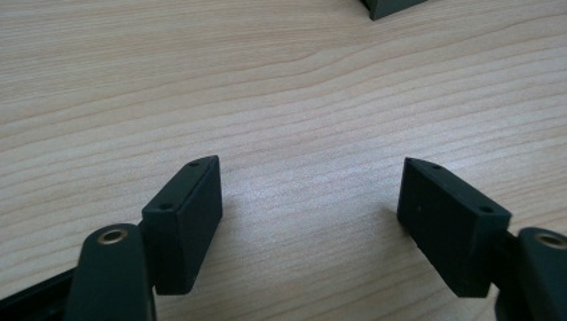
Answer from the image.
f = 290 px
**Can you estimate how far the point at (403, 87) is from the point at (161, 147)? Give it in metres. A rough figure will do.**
0.12 metres

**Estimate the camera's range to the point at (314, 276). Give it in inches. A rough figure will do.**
4 inches

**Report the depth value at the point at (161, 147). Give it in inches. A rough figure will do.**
5 inches

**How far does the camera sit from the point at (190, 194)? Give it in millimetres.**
69 millimetres

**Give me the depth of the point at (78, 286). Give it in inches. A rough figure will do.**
2 inches

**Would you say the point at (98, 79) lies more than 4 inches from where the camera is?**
yes

